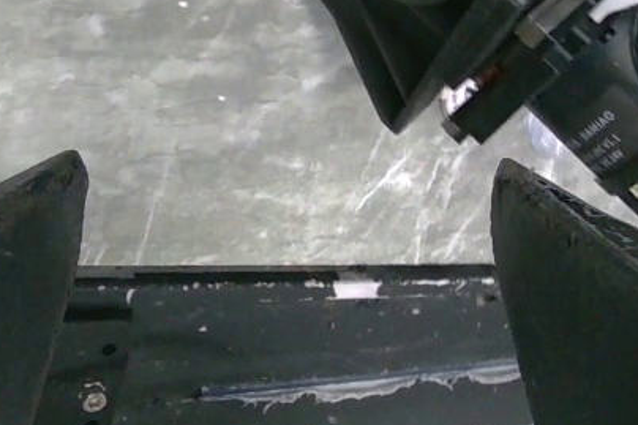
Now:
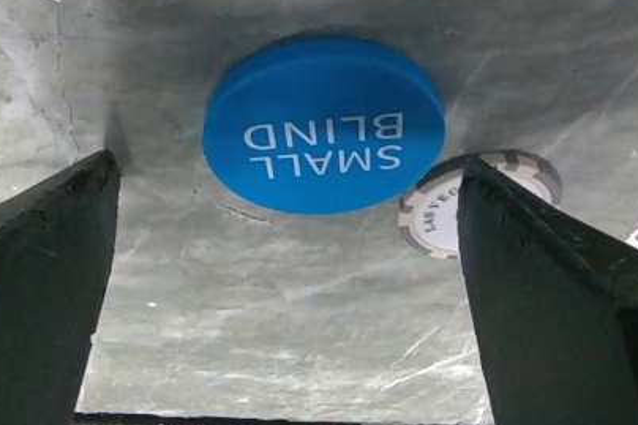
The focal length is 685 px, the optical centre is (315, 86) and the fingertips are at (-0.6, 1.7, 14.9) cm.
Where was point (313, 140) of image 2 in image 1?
out of view
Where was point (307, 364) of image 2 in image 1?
[310, 175]
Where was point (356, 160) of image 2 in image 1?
out of view
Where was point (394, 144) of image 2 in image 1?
out of view
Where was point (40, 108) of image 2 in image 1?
out of view
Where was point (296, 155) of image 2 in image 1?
out of view
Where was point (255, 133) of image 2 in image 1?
out of view
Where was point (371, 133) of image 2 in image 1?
out of view
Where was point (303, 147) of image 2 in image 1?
out of view
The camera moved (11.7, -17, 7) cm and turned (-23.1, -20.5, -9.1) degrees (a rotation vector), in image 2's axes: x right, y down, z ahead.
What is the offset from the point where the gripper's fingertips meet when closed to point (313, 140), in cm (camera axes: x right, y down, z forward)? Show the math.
Match in image 1: out of view, so can't triangulate
Estimated depth ≈ 13.9 cm
Right of the camera = (x − centre x) × depth / focal length = (313 − 315) × 13.9 / 685 = 0.0 cm
Down from the camera = (y − centre y) × depth / focal length = (140 − 86) × 13.9 / 685 = 1.1 cm
Offset = (right, down, depth) − fingertips = (0.0, 1.1, 13.9) − (-0.6, 1.7, 14.9) = (0.6, -0.6, -1.0) cm
Between the fingers? maybe
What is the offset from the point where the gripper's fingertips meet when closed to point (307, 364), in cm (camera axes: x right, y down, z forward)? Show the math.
Match in image 1: (310, 175)
Lens distortion: small
Corrected for the turn = (310, 175) rotated by (23.1, 20.5, 9.1) degrees = (580, -92)
Parallax in y = -92 − 364 = -456 px
Pixels from centre = -92 − 86 = -178 px
Depth = (focal length × move down − pixels from centre × move ahead) / parallax = (685 × (-17) − (-178) × 7) / (-456) = (-11645 − (-1246)) / (-456) = -10399 / (-456) = 22.8 cm
Right of the camera = (x − centre x) × depth / focal length = (307 − 315) × 22.8 / 685 = -0.3 cm
Down from the camera = (y − centre y) × depth / focal length = (364 − 86) × 22.8 / 685 = 9.3 cm
Offset = (right, down, depth) − fingertips = (-0.3, 9.3, 22.8) − (-0.6, 1.7, 14.9) = (0.3, 7.6, 7.9) cm
Between the fingers? no
